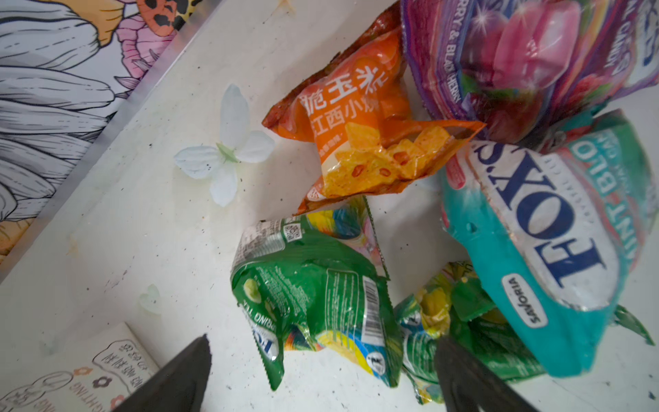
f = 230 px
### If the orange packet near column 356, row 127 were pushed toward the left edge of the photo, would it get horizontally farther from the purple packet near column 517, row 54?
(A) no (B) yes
(B) yes

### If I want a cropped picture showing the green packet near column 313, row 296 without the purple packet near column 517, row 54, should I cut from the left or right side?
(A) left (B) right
(B) right

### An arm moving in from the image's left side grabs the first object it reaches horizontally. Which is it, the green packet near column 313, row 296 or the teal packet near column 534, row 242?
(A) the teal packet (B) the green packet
(B) the green packet

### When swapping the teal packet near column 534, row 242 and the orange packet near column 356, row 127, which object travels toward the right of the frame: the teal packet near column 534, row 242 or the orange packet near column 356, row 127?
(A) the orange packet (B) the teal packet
(A) the orange packet

